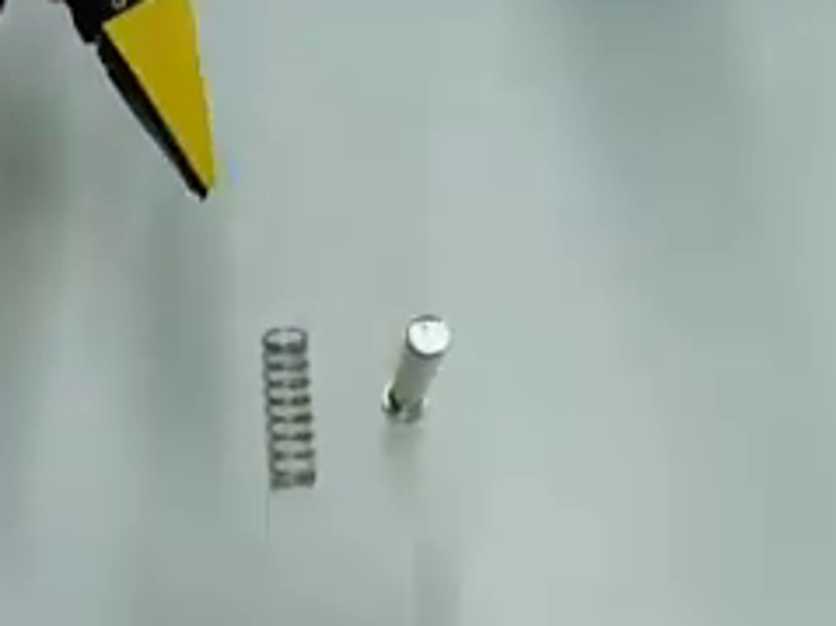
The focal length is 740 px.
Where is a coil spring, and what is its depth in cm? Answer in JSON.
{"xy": [292, 435], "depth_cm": 24.0}
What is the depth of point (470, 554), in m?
0.238
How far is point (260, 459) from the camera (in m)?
0.238
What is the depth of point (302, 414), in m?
0.243
